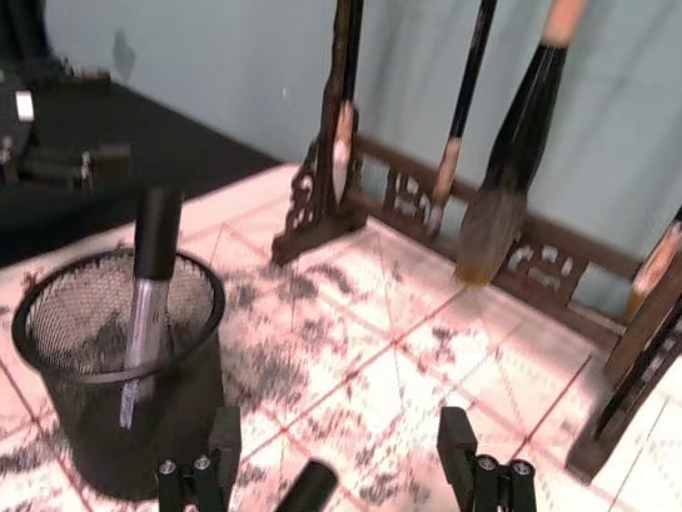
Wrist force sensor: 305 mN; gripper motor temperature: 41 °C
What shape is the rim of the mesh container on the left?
Round, like a ring.
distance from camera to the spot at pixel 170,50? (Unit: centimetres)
62.8
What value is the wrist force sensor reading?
The wrist force sensor reads 305 mN.
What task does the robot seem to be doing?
It seems to be putting pens or markers into the black mesh cup.
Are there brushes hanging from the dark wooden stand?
Yes, there are.
